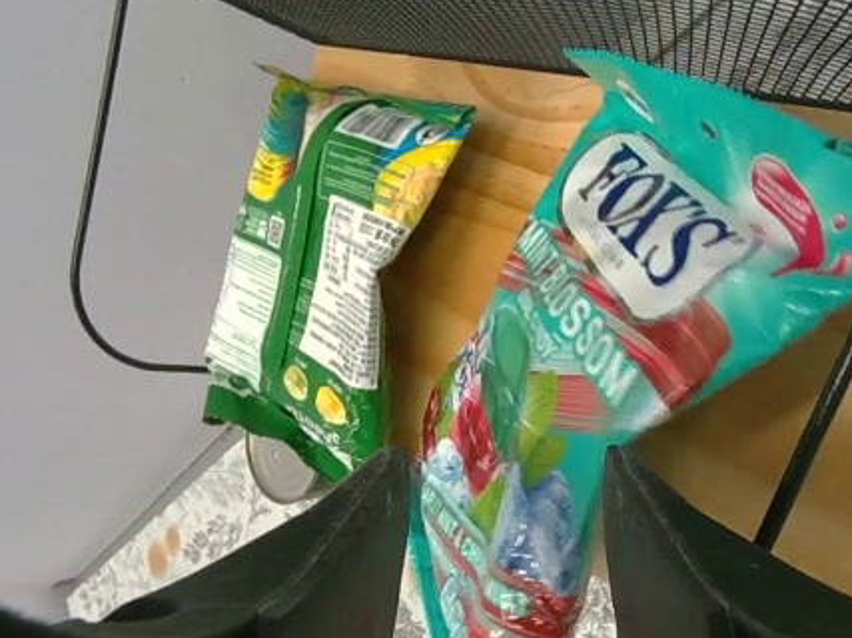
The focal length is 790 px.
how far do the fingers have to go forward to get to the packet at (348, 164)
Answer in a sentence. The approach depth from the fingertips to the packet at (348, 164) is about 15.1 cm.
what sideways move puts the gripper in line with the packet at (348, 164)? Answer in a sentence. Measured left/right from the fingertips, the packet at (348, 164) sits 5.7 cm to the left.
